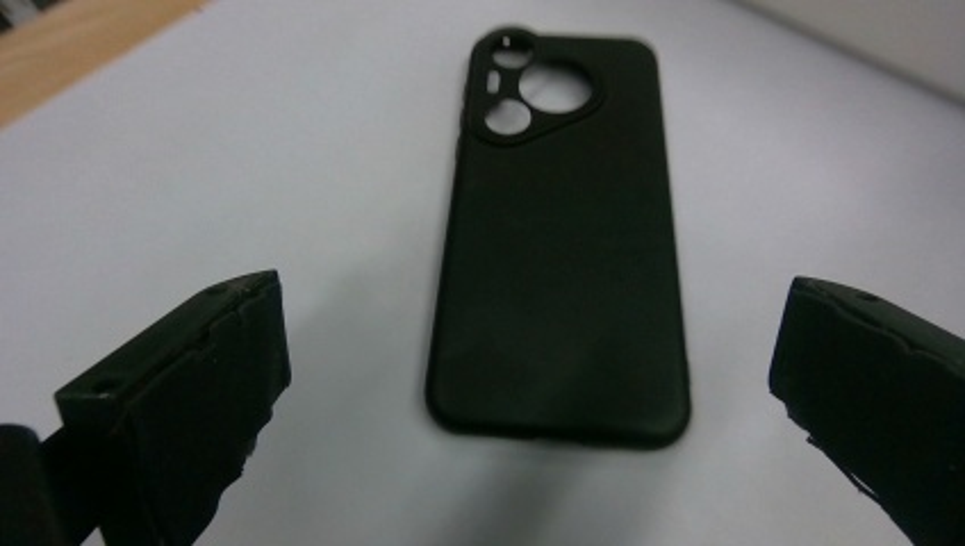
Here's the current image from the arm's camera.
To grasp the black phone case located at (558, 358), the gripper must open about 70 millimeters.
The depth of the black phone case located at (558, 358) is 138 millimeters.
